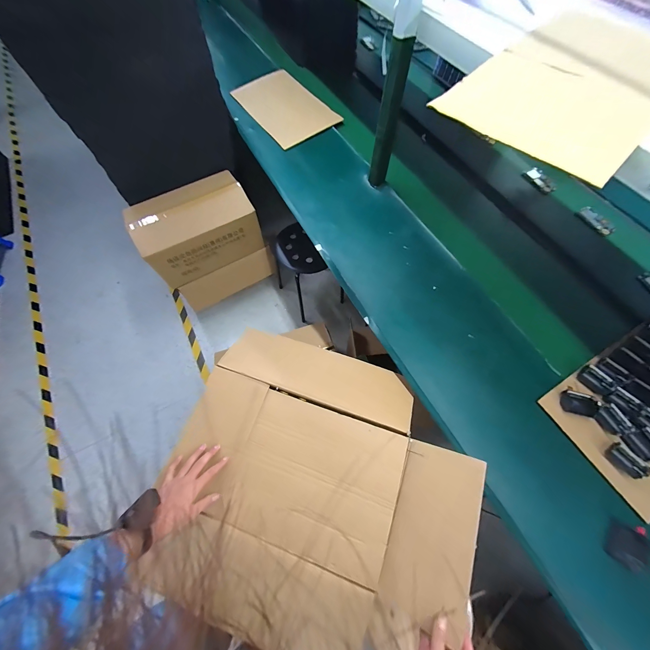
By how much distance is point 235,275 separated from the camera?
1.588 metres

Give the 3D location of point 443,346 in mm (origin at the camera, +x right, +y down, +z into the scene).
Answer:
(330, 60, 787)

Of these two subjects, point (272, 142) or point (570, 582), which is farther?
point (272, 142)

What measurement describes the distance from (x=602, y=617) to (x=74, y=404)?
7.422ft

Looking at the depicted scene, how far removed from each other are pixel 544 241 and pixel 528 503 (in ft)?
3.045

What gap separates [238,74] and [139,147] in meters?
0.710

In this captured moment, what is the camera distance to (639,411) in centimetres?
68.6

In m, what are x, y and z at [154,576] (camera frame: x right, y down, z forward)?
(-0.323, 0.475, 0.533)

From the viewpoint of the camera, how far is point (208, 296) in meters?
1.591

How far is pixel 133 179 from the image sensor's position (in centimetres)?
125.1

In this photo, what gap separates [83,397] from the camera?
162.5 centimetres

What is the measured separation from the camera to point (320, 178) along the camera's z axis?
3.535 ft

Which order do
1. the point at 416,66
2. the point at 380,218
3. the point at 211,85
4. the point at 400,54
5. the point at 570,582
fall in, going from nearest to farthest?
the point at 570,582
the point at 400,54
the point at 380,218
the point at 211,85
the point at 416,66

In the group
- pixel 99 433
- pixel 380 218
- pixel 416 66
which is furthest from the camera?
pixel 99 433

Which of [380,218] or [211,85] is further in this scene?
[211,85]

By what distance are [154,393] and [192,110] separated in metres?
1.546

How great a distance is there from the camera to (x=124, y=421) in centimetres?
169.6

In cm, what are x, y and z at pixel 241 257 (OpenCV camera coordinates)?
(-45.0, -36.4, 151.3)

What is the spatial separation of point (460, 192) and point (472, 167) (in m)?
0.115

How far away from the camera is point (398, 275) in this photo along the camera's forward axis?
0.898m

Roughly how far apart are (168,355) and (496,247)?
6.069ft

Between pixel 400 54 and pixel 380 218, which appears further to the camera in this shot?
pixel 380 218

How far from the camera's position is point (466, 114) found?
479 mm
